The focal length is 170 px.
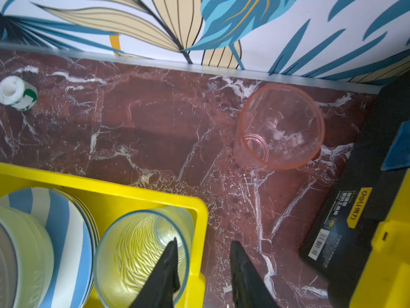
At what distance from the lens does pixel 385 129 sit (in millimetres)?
247

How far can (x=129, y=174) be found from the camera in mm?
310

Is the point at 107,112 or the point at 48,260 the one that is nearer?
the point at 48,260

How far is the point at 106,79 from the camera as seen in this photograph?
34.5 cm

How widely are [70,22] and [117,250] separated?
382 millimetres

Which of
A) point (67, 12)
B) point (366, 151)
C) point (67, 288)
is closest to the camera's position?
point (67, 288)

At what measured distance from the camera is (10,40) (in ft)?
1.242

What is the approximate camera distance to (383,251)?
15.3 cm

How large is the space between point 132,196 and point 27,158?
0.272 meters

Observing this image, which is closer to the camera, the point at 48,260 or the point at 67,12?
the point at 48,260

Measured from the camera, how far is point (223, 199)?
0.299m

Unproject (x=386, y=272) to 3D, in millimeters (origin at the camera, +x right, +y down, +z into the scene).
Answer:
(145, 88, 142)

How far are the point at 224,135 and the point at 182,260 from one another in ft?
0.690

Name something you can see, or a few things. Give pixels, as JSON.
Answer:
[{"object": "pink tumbler", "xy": [280, 125]}]

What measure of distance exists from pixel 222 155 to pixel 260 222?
123 millimetres

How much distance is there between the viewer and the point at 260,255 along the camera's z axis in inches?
11.12

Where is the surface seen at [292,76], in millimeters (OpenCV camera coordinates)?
(180, -151, 356)

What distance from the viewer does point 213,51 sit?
329 millimetres
